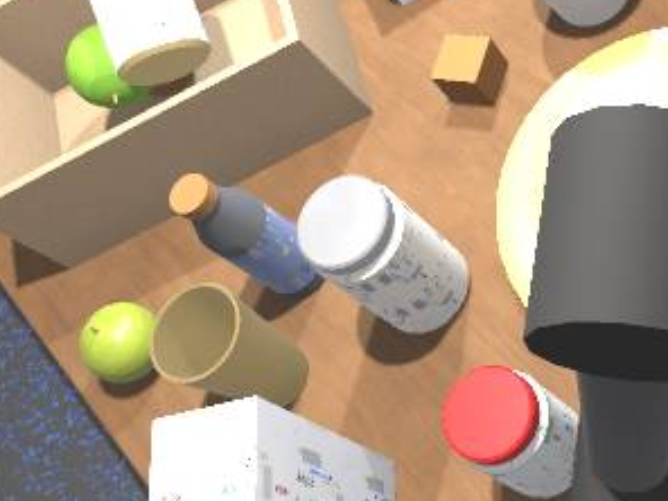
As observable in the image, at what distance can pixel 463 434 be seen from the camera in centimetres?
73.3

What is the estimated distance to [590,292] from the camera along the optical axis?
32.3cm

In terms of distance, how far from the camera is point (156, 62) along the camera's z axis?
959 millimetres

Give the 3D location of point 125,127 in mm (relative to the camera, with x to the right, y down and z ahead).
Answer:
(-155, -94, 955)

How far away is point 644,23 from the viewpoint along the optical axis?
2.960 feet

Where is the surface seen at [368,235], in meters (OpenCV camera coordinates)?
(0.024, -0.009, 0.788)

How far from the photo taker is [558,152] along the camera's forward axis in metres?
0.354

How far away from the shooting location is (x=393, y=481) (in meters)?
0.864

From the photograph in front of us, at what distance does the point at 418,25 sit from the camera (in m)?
1.012

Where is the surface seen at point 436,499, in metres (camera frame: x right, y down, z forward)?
(0.072, 0.173, 0.845)

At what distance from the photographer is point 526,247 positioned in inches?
34.07

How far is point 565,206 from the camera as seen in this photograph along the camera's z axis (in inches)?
13.44
